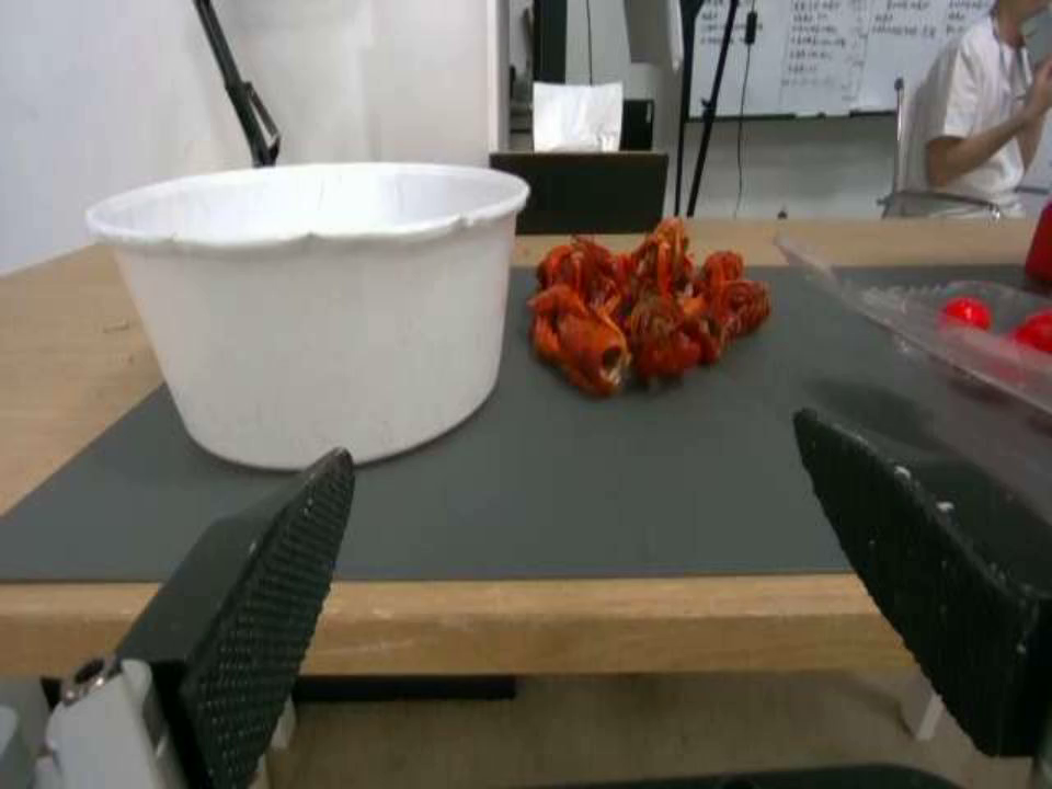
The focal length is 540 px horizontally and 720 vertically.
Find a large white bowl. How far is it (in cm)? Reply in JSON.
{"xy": [323, 302], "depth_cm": 22.6}
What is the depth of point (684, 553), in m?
0.22
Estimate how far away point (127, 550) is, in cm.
21.8
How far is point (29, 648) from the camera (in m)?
0.20
